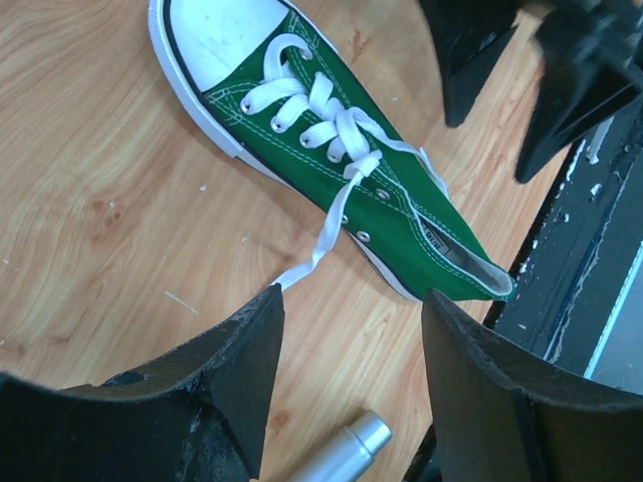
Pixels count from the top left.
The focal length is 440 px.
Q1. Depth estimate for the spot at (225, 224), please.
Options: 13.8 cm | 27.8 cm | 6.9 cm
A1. 27.8 cm

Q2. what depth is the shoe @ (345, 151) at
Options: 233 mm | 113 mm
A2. 233 mm

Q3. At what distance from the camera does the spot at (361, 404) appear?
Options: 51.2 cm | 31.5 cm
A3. 31.5 cm

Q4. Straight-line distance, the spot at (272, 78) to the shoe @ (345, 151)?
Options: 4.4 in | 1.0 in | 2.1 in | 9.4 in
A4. 2.1 in

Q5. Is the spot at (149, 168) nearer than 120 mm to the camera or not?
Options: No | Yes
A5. No

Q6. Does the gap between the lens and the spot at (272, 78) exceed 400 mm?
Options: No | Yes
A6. No

